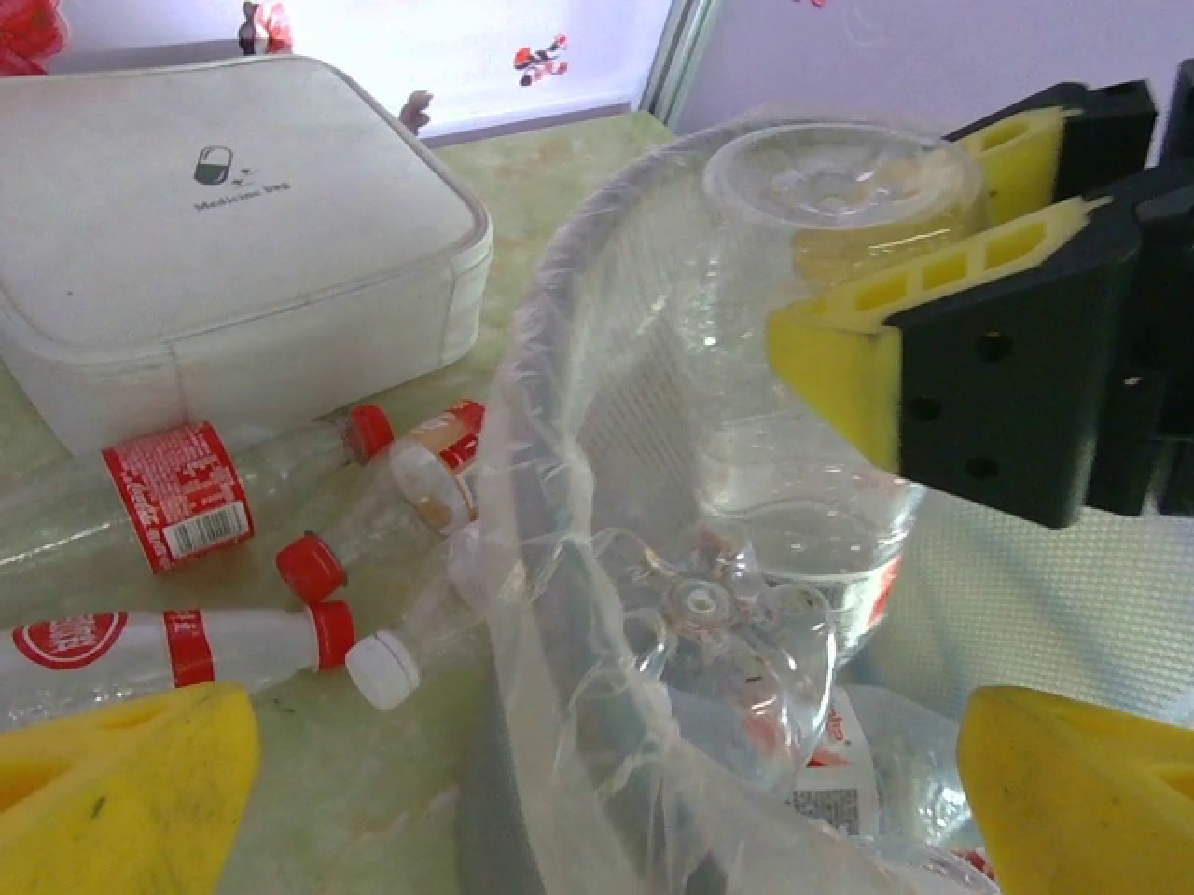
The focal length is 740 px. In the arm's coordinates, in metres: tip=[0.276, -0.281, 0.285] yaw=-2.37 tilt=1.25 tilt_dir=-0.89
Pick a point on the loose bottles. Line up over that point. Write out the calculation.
Loose bottles: at (178, 495)
Going straight down, the gripper lands: below the image
Error right in the image: about -0.139 m
Error up in the image: about 0.151 m
Image right, in the arm's axes = (cos(yaw), sin(yaw)) = (cos(-2.37), sin(-2.37)) = (-0.717, -0.697)
Image up, in the arm's axes = (-sin(yaw), cos(yaw)) = (0.697, -0.717)
Move = error right * image right + error up * image up = -0.139 * (-0.717, -0.697) + 0.151 * (0.697, -0.717) = (0.205, -0.011) m
Goal = tip + move = (0.276, -0.281) + (0.205, -0.011) = (0.481, -0.292) m
Distance to move = sqrt(0.205^2 + (-0.011)^2) = 0.205 m
Already lined up (within 0.02 m)? 0.205 >= 0.02, so no
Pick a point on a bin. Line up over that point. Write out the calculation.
Bin: at (540, 401)
Going straight down, the gripper lands: below the image
Error right in the image: about -0.013 m
Error up in the image: about 0.041 m
Image right, in the arm's axes = (cos(yaw), sin(yaw)) = (cos(-2.37), sin(-2.37)) = (-0.717, -0.697)
Image up, in the arm's axes = (-sin(yaw), cos(yaw)) = (0.697, -0.717)
Move = error right * image right + error up * image up = -0.013 * (-0.717, -0.697) + 0.041 * (0.697, -0.717) = (0.038, -0.020) m
Goal = tip + move = (0.276, -0.281) + (0.038, -0.020) = (0.314, -0.301) m
Distance to move = sqrt(0.038^2 + (-0.020)^2) = 0.043 m
Already lined up (within 0.02 m)? 0.043 >= 0.02, so no
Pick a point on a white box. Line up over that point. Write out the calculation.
White box: at (224, 206)
Going straight down, the gripper lands: below the image
Error right in the image: about -0.171 m
Error up in the image: about 0.312 m
Image right, in the arm's axes = (cos(yaw), sin(yaw)) = (cos(-2.37), sin(-2.37)) = (-0.717, -0.697)
Image up, in the arm's axes = (-sin(yaw), cos(yaw)) = (0.697, -0.717)
Move = error right * image right + error up * image up = -0.171 * (-0.717, -0.697) + 0.312 * (0.697, -0.717) = (0.340, -0.105) m
Goal = tip + move = (0.276, -0.281) + (0.340, -0.105) = (0.616, -0.386) m
Distance to move = sqrt(0.340^2 + (-0.105)^2) = 0.356 m
Already lined up (within 0.02 m)? 0.356 >= 0.02, so no
